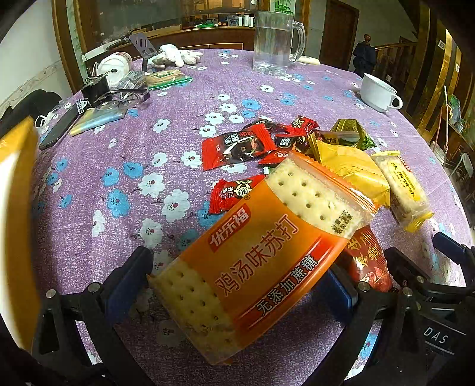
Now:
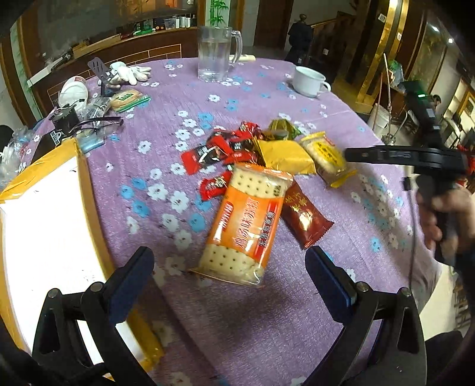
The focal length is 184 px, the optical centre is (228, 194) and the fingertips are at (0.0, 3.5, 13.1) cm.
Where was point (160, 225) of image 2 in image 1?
[134, 235]
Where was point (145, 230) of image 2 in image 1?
[111, 236]
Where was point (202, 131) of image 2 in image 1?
[241, 118]
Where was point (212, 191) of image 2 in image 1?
[228, 201]
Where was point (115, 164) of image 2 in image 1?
[118, 141]
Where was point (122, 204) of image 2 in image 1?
[98, 191]
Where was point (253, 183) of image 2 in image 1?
[304, 193]
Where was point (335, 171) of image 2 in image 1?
[411, 208]
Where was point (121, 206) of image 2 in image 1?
[96, 194]
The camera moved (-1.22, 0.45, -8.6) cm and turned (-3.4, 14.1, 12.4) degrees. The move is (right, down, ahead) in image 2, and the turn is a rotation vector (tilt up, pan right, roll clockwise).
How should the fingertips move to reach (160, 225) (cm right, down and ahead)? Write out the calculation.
In image 1: (134, 235)
Lens distortion: large, but it mostly cancels out here
Corrected for the turn = (134, 235) rotated by (3.4, -14.1, -12.4) degrees = (82, 257)
Disparity in x = 82 - 160 = -78 px
Pixels from centre = 82 - 228 = -146 px
Depth = (focal length × move right - pixels from centre × move ahead) / disparity = (184 × (-1.22) - (-146) × (-8.6)) / (-78) = (-224.48 - 1255.6) / (-78) = -1480.08 / (-78) = 19.0 cm
Right of the camera ≈ -7.5 cm
Down from the camera ≈ 3.4 cm
From the fingertips = (right, down, depth) - fingertips = (-7.5, 3.4, 19.0) - (0.0, 3.5, 13.1) = (-7.5, -0.1, 5.9) cm
Would the fingertips close on that exact spot? no
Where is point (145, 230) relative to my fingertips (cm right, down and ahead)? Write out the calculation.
In image 1: (111, 236)
Lens distortion: too large to triangulate
Depth by eye ≈ 16.7 cm
Right of the camera ≈ -8.2 cm
Down from the camera ≈ 3.6 cm
From the fingertips = (right, down, depth) - fingertips = (-8.2, 3.6, 16.7) - (0.0, 3.5, 13.1) = (-8.2, 0.1, 3.6) cm
Would the fingertips close on that exact spot? no
